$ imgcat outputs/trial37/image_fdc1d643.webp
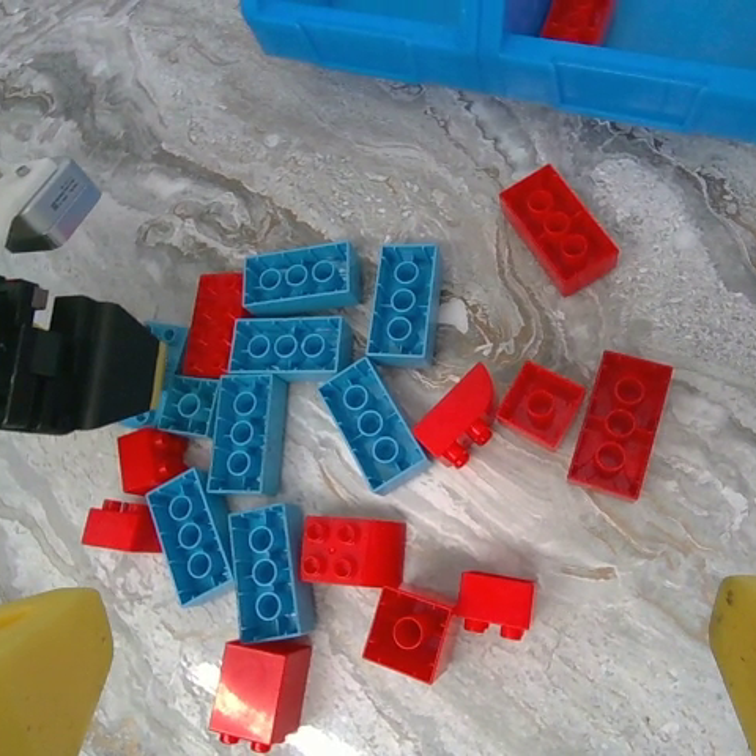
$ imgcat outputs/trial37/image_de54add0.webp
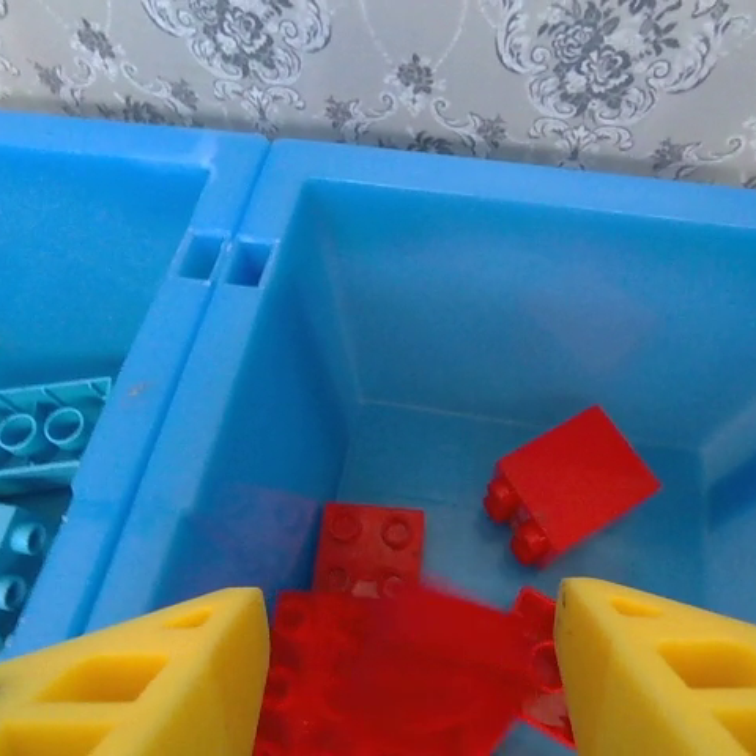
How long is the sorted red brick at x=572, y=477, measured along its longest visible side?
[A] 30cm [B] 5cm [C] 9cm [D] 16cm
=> [B] 5cm
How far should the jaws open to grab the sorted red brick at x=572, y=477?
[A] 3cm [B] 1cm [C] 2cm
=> [A] 3cm
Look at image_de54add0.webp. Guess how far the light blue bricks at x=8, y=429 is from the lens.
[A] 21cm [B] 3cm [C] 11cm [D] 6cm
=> [A] 21cm
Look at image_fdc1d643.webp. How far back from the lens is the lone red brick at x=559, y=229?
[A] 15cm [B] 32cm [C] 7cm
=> [B] 32cm
